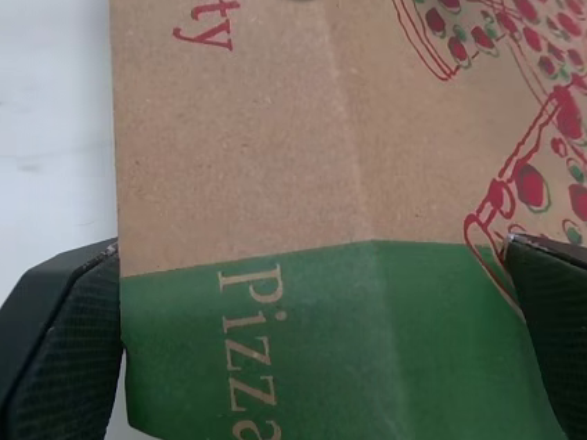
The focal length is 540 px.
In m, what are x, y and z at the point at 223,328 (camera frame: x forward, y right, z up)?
(0.081, -0.011, -0.016)

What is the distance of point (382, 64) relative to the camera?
0.344 ft

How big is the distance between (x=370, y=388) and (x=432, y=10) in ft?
0.307

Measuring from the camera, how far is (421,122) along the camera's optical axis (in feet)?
0.348

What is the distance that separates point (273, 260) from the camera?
84 mm

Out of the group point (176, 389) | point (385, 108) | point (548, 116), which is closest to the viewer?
point (176, 389)

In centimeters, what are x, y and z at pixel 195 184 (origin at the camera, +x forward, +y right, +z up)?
(8.8, -1.6, 0.6)

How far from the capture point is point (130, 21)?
0.327 ft

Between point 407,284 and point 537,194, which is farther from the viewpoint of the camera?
point 537,194

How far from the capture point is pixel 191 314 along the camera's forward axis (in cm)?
8.2

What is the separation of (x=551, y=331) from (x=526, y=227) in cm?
3.1

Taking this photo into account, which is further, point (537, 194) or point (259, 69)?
point (537, 194)

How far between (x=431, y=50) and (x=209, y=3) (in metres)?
0.052

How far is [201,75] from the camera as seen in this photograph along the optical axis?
9.5cm

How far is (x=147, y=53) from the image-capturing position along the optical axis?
0.097 meters

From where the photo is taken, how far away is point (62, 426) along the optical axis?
0.223 feet

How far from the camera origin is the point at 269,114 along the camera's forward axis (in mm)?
92

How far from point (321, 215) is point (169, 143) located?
0.094ft

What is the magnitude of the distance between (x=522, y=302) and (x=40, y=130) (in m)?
0.131

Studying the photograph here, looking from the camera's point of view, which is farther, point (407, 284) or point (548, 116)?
point (548, 116)

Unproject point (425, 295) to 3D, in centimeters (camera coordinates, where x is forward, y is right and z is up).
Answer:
(9.0, 2.2, -1.2)

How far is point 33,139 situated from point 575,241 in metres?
0.142

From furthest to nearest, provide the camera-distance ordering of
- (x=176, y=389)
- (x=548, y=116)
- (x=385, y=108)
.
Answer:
(x=548, y=116), (x=385, y=108), (x=176, y=389)
